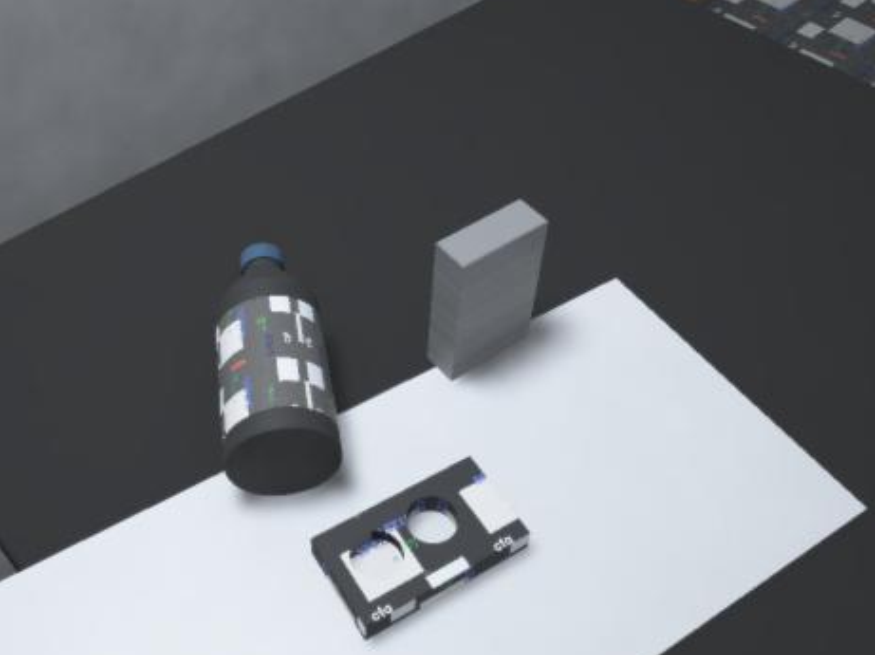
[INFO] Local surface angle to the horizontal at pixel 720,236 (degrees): 0
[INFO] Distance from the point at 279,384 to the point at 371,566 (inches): 5
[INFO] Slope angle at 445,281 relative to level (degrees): 90
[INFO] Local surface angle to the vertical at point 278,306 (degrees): 78
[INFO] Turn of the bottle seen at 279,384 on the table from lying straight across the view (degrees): 79
